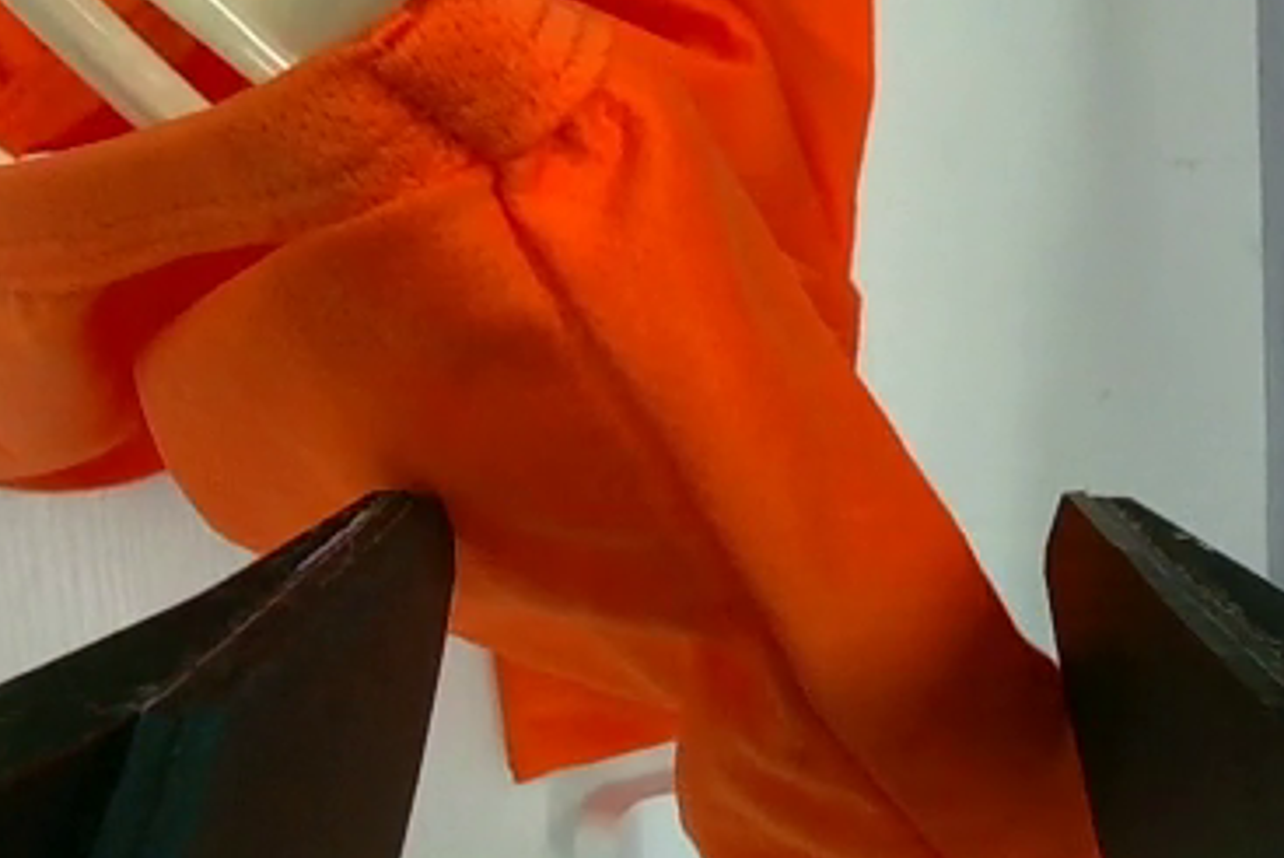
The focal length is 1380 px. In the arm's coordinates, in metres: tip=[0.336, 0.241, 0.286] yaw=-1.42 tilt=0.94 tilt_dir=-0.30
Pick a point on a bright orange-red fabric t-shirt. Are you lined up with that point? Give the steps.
Bright orange-red fabric t-shirt: at (512, 257)
Going straight down, the gripper lands at: (744, 524)
Error right in the picture: about -0.033 m
Error up in the picture: about 0.028 m
Picture right, in the arm's axes = (cos(yaw), sin(yaw)) = (cos(-1.42), sin(-1.42)) = (0.150, -0.989)
Picture up, in the arm's axes = (-sin(yaw), cos(yaw)) = (0.989, 0.150)
Move = error right * picture right + error up * picture up = -0.033 * (0.150, -0.989) + 0.028 * (0.989, 0.150) = (0.023, 0.037) m
Goal = tip + move = (0.336, 0.241) + (0.023, 0.037) = (0.359, 0.278) m
Distance to move = sqrt(0.023^2 + 0.037^2) = 0.044 m
Lined up (within 0.02 m)? 0.044 >= 0.02, so no
